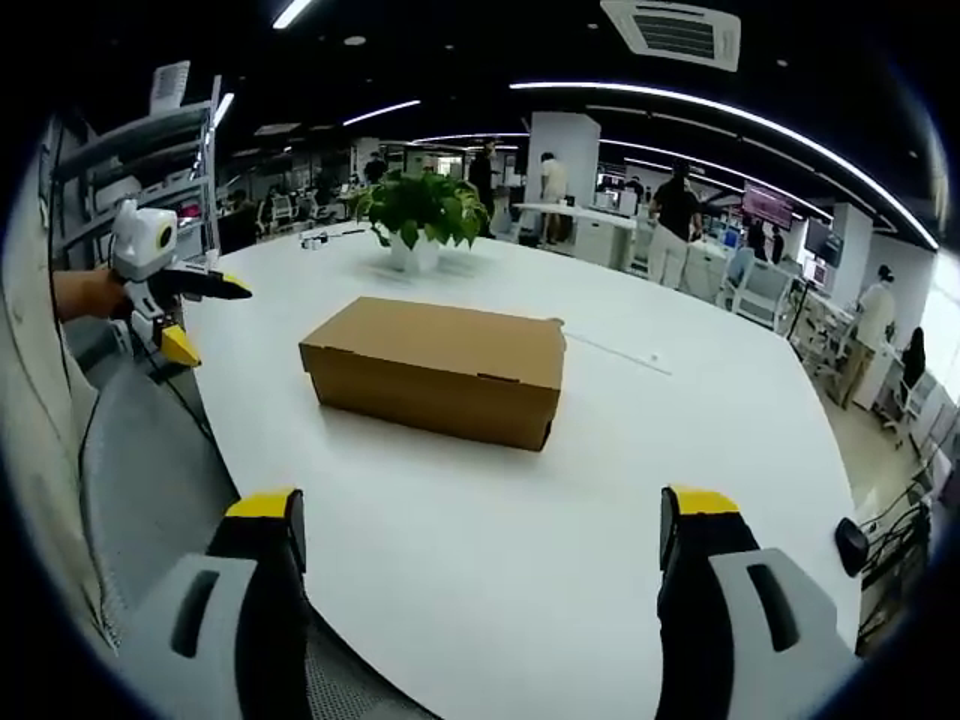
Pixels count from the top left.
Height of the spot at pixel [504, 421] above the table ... 40 mm
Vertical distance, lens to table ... 270 mm
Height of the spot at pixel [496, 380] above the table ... 92 mm
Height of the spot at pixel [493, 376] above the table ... 93 mm
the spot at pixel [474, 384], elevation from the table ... 83 mm
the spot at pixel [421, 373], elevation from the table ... 86 mm
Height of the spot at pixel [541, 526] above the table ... 0 mm
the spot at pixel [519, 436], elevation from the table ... 20 mm
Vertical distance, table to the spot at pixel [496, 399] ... 69 mm
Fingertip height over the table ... 156 mm
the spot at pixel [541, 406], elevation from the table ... 69 mm
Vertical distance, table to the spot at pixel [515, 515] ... 0 mm
